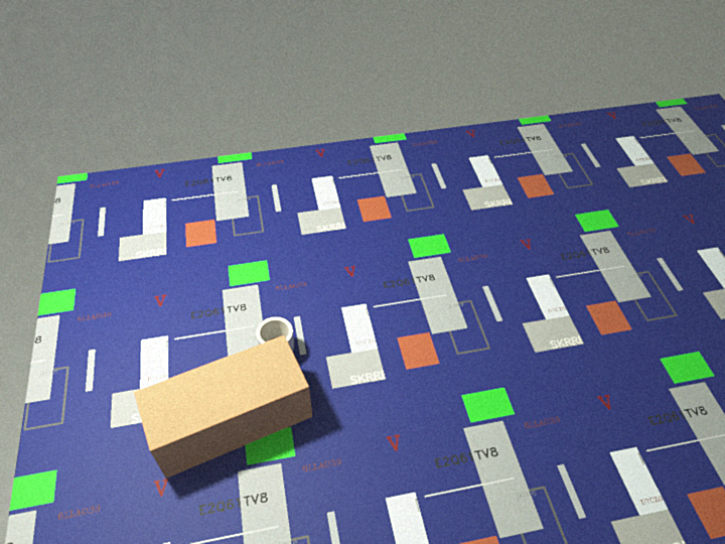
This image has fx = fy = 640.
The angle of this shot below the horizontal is 50°.
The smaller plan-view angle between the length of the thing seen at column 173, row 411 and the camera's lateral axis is 25°.
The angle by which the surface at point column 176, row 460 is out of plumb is 0°.
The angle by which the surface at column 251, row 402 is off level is 1°.
